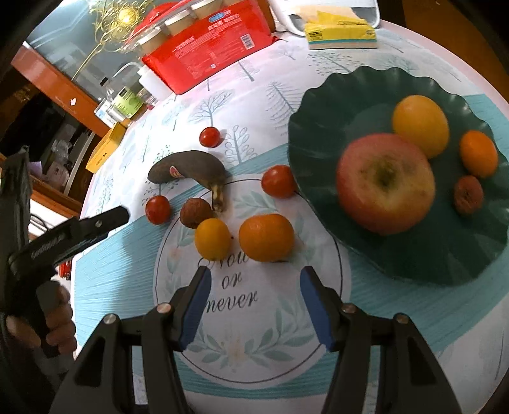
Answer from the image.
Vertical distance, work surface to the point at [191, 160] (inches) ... 1.1
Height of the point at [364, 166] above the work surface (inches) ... 2.3
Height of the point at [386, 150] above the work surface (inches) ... 2.5
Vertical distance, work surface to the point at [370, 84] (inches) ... 0.7
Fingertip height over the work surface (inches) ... 1.0
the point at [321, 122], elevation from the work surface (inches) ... 0.6
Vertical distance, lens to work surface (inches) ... 5.8
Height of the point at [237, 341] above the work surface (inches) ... 0.0
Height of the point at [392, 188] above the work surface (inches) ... 2.2
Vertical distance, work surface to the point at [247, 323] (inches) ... 0.0
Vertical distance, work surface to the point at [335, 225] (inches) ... 1.0
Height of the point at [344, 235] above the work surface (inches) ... 1.0
